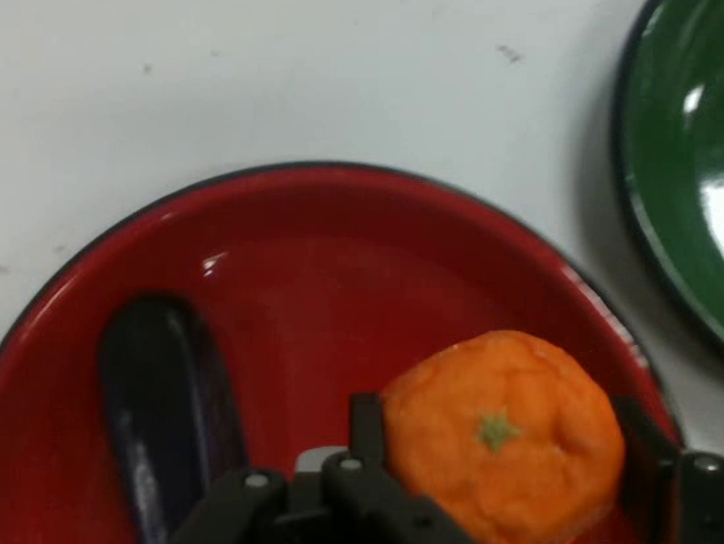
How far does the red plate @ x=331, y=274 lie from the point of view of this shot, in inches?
11.6 inches
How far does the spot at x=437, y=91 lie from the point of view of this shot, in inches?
12.6 inches
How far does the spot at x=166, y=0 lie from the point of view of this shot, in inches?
13.5 inches
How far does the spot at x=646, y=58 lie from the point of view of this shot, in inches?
11.2 inches
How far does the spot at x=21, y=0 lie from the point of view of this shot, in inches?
13.8 inches
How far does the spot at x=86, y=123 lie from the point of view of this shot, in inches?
13.0 inches
